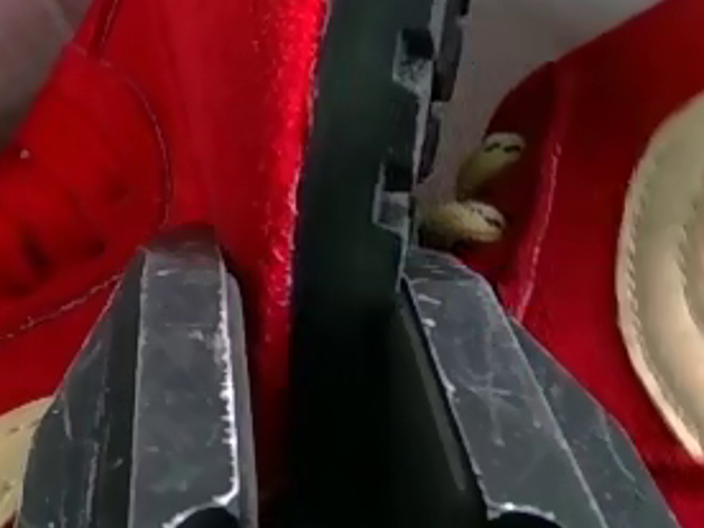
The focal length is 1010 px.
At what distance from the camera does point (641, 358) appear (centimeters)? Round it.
Somewhere near 11 centimeters.
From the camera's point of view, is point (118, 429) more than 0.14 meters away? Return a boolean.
false
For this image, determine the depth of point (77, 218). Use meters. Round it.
Maybe 0.12 meters.
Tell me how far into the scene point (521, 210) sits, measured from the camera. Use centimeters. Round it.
12 centimeters or so.
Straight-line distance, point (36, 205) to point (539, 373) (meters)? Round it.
I get 0.07 meters.
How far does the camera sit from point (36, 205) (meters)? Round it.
I'd say 0.12 meters.
